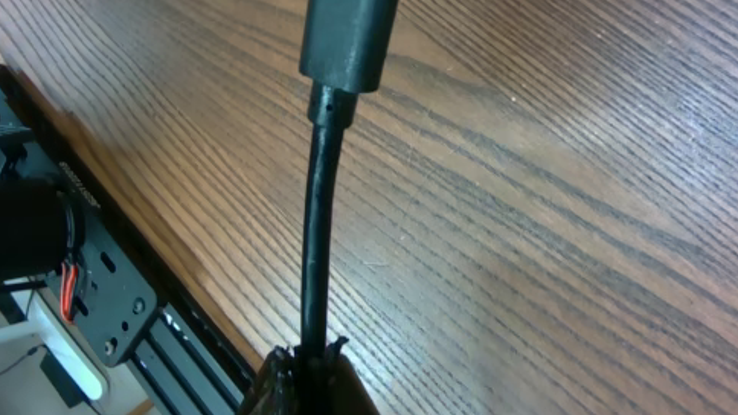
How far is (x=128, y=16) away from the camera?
31.1 cm

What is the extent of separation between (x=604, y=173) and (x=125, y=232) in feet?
0.896

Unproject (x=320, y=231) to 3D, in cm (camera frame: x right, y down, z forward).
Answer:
(-0.9, 0.5, 9.5)

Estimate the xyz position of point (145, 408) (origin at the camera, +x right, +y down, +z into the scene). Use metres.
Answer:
(-0.638, 0.573, 1.363)

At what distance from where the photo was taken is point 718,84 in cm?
20.1

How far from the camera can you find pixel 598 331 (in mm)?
222

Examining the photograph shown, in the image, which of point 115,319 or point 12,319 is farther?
point 12,319

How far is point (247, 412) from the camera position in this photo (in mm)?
68

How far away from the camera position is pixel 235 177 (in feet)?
0.940

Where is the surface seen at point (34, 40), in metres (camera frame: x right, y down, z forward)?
(-0.255, -0.127, 0.349)

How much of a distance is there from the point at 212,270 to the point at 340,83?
0.240 m

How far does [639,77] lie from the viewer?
0.688ft

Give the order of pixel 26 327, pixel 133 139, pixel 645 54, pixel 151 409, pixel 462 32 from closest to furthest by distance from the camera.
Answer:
1. pixel 645 54
2. pixel 462 32
3. pixel 133 139
4. pixel 151 409
5. pixel 26 327

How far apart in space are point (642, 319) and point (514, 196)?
0.071m

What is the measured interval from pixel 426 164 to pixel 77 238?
21.7 centimetres

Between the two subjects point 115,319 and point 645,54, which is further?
point 115,319

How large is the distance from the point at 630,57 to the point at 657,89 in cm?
1.7

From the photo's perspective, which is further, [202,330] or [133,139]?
[133,139]

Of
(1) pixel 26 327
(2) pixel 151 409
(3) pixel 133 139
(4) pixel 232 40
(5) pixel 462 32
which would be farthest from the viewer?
(1) pixel 26 327

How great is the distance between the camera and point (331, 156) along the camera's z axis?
0.091 metres

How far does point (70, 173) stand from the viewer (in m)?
0.309

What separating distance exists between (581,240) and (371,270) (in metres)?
0.099

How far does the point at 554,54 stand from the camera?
22.1 cm
